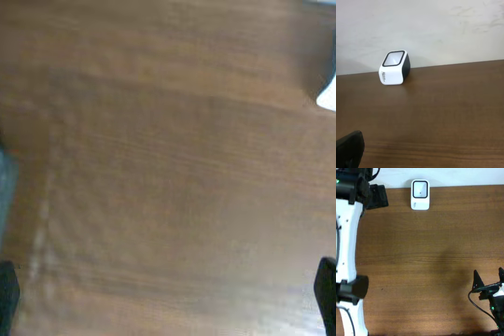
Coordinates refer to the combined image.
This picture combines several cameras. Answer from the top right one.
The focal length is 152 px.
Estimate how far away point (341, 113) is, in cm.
43.9
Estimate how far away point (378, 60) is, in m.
0.66
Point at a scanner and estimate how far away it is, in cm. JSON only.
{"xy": [394, 68], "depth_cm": 51.5}
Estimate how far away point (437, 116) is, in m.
0.36
